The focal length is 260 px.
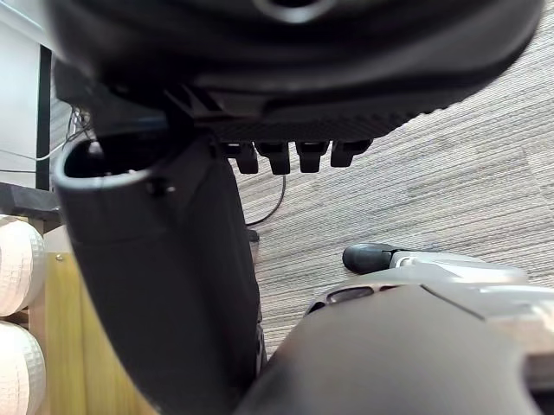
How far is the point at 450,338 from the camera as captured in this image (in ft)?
0.257

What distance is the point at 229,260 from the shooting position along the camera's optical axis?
0.186 ft

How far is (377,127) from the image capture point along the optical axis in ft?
0.210

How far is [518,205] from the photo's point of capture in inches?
18.46

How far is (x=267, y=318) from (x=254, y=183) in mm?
338

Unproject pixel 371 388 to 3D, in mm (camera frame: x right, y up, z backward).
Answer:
(23, -46, -67)

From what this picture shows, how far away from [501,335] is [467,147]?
0.553m

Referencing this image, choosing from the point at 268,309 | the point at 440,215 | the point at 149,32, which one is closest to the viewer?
the point at 149,32

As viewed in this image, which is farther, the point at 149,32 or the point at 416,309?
the point at 416,309

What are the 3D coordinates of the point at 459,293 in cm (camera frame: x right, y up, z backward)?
(5.1, -2.4, -7.6)

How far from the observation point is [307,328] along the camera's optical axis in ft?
0.319

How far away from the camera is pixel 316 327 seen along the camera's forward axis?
0.096 meters

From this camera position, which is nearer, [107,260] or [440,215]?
[107,260]

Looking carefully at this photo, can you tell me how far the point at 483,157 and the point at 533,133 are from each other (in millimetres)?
91

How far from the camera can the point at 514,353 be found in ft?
0.233

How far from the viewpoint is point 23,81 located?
103.1cm

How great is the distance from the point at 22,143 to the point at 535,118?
1558 mm

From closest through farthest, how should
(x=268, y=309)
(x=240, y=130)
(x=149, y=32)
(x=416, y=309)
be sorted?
1. (x=149, y=32)
2. (x=240, y=130)
3. (x=416, y=309)
4. (x=268, y=309)

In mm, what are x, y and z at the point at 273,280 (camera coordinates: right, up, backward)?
(-26, -169, -626)

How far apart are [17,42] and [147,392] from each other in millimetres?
1644

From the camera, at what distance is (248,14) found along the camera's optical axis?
38mm

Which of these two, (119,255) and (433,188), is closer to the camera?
(119,255)

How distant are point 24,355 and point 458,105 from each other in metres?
0.734
